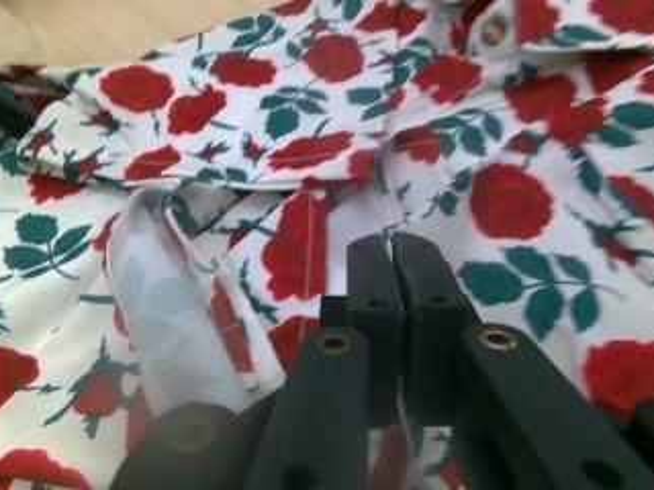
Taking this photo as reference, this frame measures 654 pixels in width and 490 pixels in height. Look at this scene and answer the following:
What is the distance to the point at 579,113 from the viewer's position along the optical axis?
0.184m

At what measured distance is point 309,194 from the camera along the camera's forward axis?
16.7 centimetres

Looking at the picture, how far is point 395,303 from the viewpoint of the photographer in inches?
3.15

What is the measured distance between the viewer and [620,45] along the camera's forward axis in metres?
0.190

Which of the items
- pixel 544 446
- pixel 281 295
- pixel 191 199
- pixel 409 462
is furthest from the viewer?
pixel 191 199

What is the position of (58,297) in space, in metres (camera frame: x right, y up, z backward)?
(-0.094, -0.018, -0.160)

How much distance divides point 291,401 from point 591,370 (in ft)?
0.301

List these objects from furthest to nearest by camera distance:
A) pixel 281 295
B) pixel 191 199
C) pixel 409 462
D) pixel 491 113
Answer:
1. pixel 491 113
2. pixel 191 199
3. pixel 281 295
4. pixel 409 462

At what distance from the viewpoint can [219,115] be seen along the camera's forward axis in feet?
0.684

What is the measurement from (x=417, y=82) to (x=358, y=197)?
7.9cm

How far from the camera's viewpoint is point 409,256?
0.095 m

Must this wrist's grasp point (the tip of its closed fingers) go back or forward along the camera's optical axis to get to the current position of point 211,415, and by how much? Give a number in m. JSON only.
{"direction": "back", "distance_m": 0.051}

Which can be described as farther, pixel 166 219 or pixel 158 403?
pixel 166 219

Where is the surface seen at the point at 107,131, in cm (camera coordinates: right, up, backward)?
(-10.1, 5.2, -20.9)

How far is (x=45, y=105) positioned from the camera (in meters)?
0.229

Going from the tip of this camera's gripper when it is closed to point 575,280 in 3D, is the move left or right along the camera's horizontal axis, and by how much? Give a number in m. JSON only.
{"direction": "right", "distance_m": 0.067}

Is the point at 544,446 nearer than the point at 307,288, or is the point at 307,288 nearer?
the point at 544,446

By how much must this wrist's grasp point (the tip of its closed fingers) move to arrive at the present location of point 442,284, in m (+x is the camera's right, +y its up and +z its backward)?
(0.007, -0.001, 0.029)

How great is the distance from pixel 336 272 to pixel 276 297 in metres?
0.022

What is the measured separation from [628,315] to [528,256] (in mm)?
34

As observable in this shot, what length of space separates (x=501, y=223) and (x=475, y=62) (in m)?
0.097

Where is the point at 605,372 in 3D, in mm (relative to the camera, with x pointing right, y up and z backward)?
(72, -33, -111)

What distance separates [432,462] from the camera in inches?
3.61

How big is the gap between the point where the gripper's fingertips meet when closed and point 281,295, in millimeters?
49

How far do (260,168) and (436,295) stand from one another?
119 millimetres

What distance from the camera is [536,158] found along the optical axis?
0.565ft
